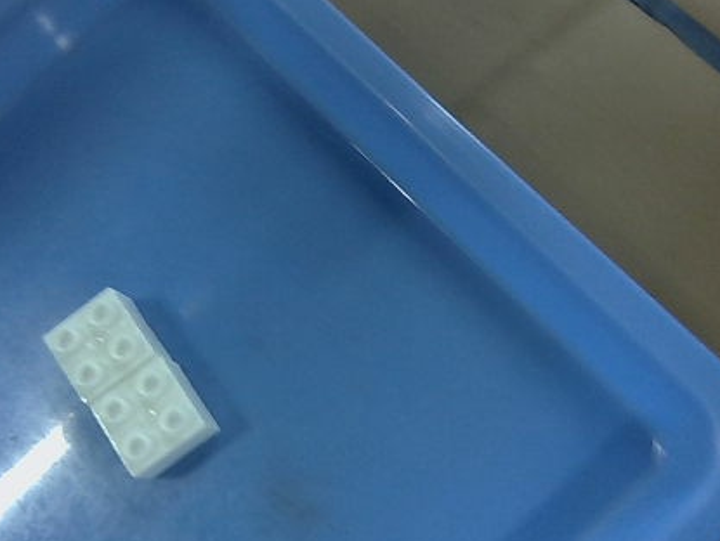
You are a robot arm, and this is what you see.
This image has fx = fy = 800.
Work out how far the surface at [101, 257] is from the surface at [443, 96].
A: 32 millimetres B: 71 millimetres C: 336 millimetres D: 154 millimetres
D
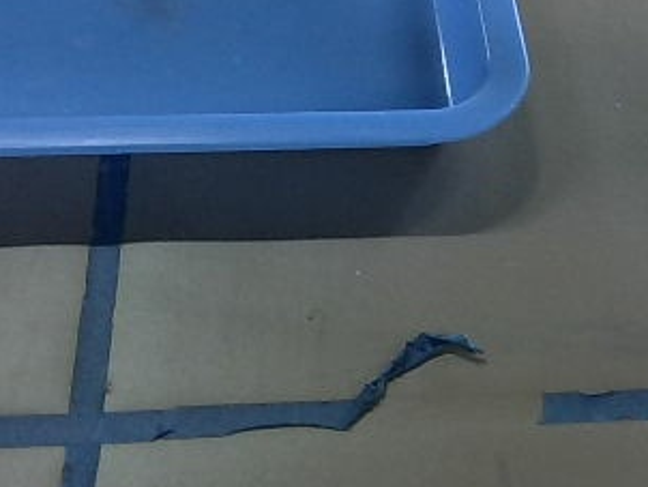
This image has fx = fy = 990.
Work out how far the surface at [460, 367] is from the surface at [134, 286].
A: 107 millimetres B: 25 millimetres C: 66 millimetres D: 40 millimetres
A
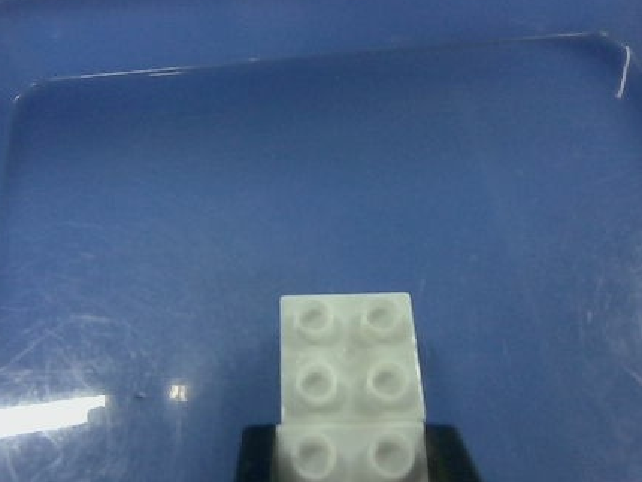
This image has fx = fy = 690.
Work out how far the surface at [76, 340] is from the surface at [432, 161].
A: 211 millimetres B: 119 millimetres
B
